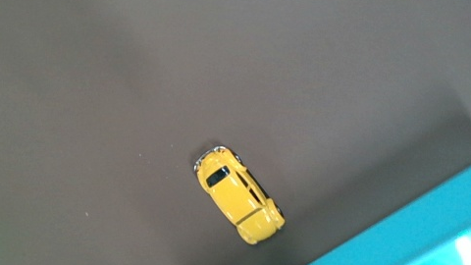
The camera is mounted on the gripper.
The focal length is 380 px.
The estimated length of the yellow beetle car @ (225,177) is 106 mm.
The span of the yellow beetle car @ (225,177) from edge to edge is 46 mm.
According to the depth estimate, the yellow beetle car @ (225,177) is 361 mm from the camera.
